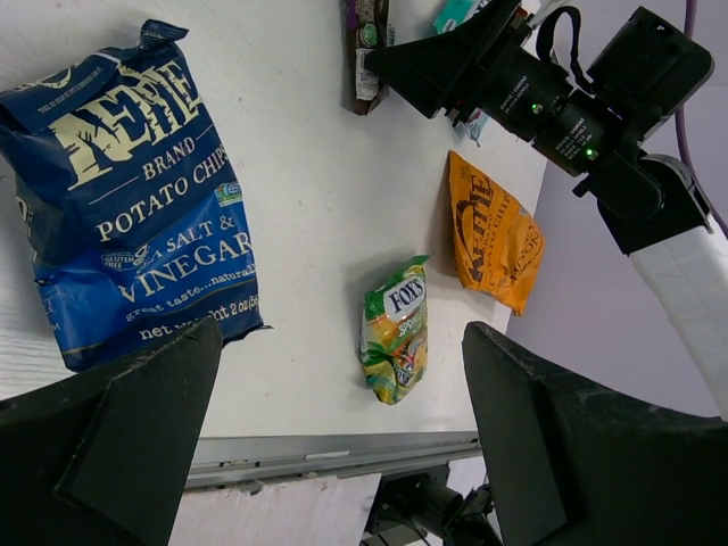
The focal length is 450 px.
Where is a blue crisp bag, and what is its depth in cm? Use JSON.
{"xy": [131, 205], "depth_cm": 21.7}
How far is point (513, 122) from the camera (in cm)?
36.0
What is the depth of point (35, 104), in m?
0.167
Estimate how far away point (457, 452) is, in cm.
74.3
